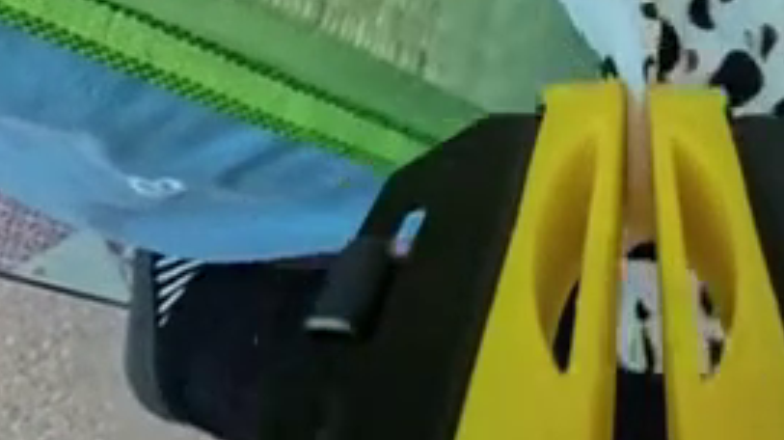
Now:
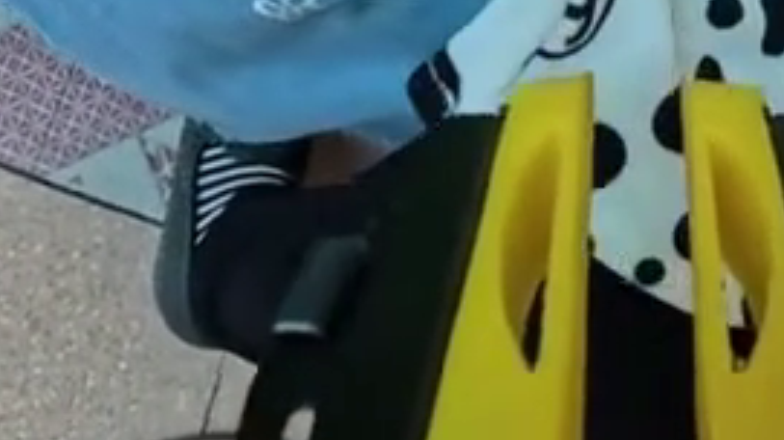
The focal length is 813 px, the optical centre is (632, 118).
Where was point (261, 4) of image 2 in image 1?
[137, 187]
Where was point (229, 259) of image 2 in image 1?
[192, 342]
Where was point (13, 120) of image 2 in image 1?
out of view
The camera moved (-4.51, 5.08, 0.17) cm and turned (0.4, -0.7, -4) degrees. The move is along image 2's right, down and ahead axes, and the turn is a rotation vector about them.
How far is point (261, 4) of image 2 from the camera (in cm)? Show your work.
In image 1: (137, 187)
Lens distortion: too large to triangulate
Estimated depth: about 24.3 cm
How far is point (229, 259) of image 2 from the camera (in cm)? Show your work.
In image 1: (192, 342)
Lens distortion: too large to triangulate
Estimated depth: about 57.5 cm
